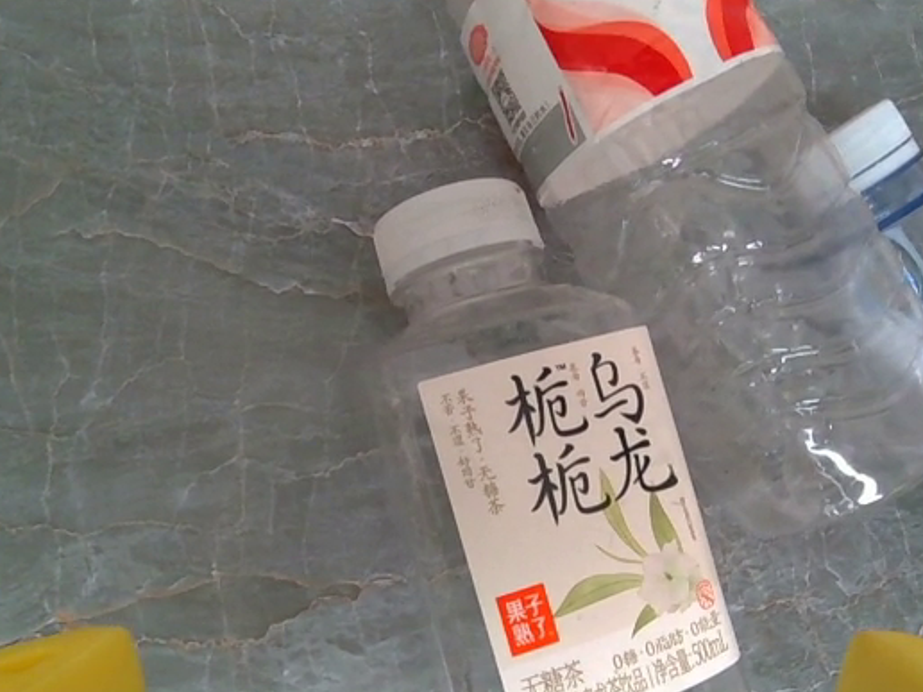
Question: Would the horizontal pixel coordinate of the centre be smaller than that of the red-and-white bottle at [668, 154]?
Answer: Yes.

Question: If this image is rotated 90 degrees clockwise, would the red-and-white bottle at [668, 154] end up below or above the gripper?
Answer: Below.

